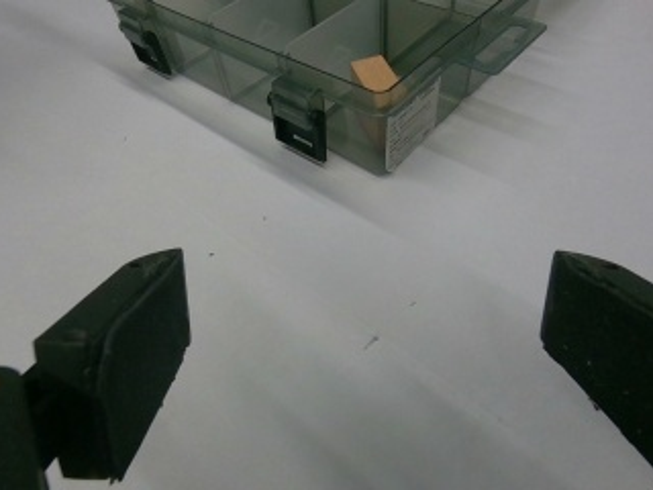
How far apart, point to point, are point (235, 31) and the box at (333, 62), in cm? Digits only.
5.1

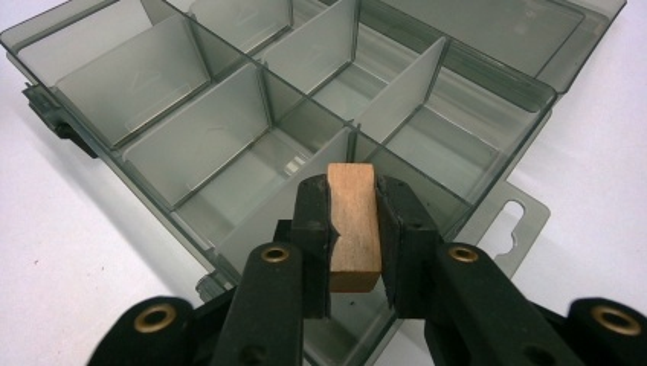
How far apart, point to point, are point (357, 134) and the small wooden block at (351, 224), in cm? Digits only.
4.1

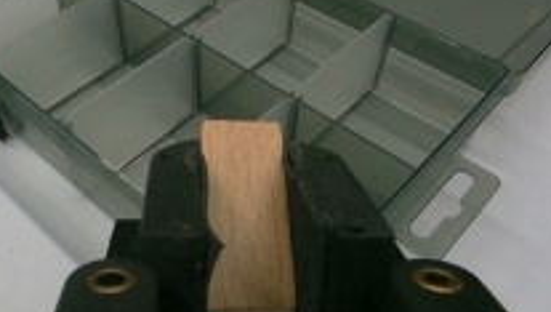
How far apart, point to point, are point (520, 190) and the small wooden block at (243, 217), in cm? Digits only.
18.2

